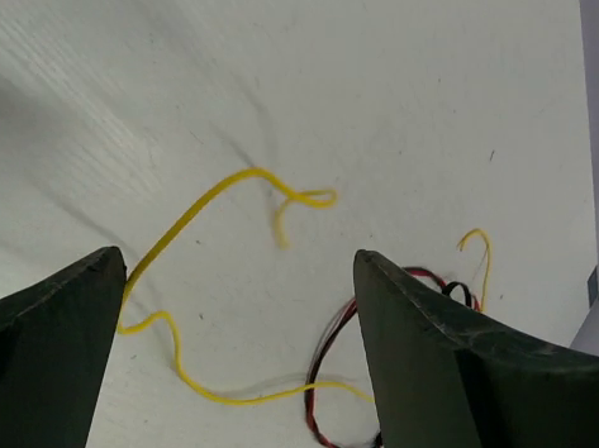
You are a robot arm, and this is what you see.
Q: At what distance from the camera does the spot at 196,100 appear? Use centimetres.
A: Close to 23.3 centimetres.
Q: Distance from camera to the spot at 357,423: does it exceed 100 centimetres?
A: nope
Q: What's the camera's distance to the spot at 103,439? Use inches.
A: Roughly 10.3 inches from the viewpoint.
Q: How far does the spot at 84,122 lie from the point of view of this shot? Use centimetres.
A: Around 19.9 centimetres.
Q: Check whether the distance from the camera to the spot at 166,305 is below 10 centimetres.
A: nope
